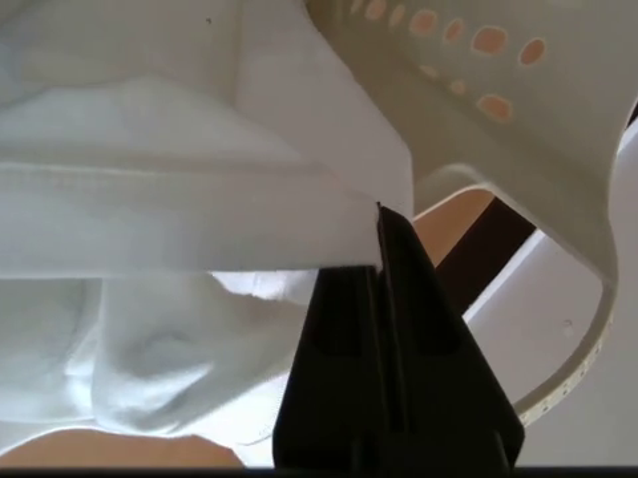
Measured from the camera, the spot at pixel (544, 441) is 51.3cm away.
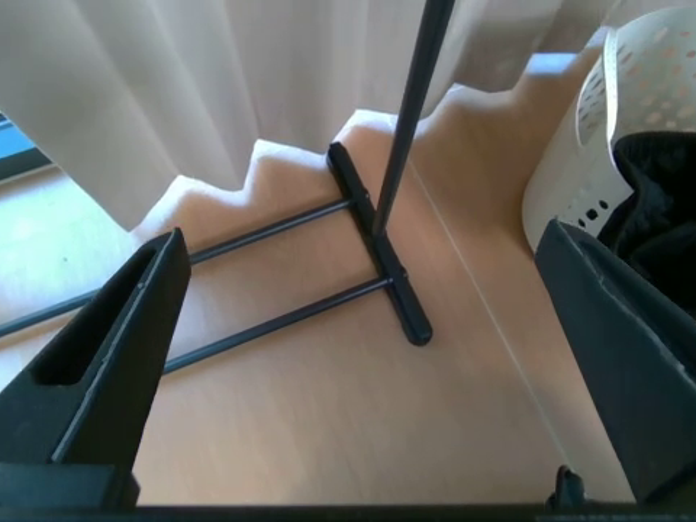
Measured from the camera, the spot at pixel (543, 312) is 86.5cm away.
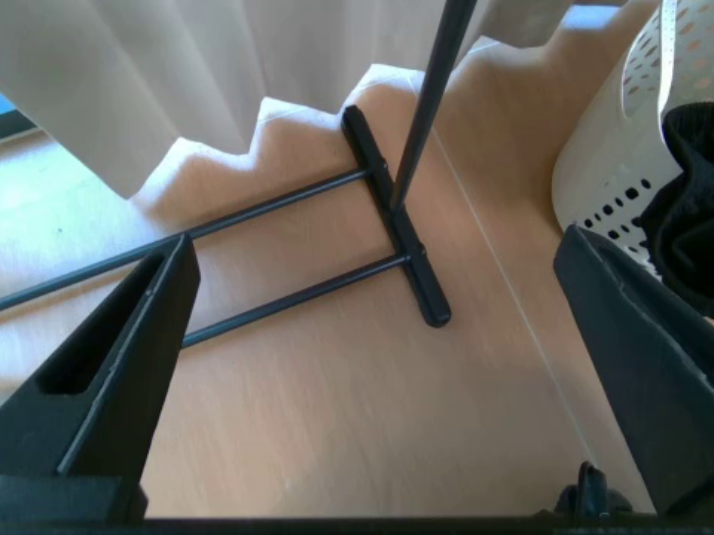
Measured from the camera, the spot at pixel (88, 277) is 78.5cm away.
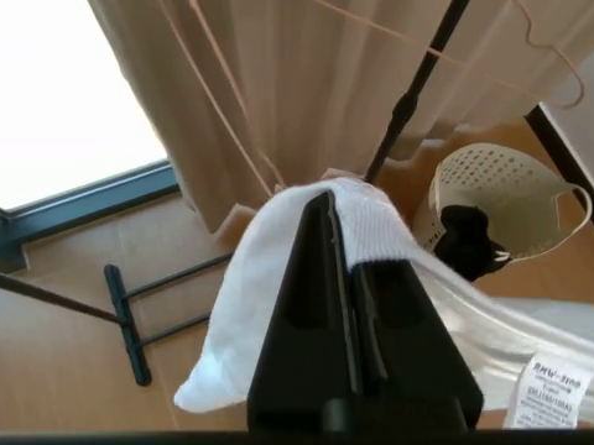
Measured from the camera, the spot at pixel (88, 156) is 128.3cm away.
